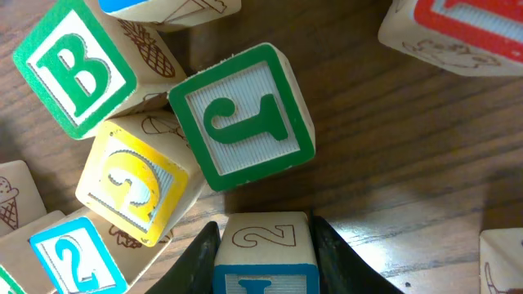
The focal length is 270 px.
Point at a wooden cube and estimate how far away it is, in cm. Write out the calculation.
Pixel: (239, 103)
Opposite edges: (220, 64), (272, 173)
Apparent span = √((272 − 220)² + (173 − 64)²) = 121 px
Real span ≈ 3.0 cm
Depth = focal length × real span / apparent span = 270 × 3.0 / 121 = 6.7 cm
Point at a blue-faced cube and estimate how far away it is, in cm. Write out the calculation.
Pixel: (265, 264)
Opposite edges: (217, 253), (314, 253)
Apparent span = 314 − 217 = 97 px
Real span ≈ 2.9 cm
Depth = focal length × real span / apparent span = 270 × 2.9 / 97 = 8.1 cm
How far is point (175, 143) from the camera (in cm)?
8.1
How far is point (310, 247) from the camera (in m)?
0.081
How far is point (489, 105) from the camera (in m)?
0.080
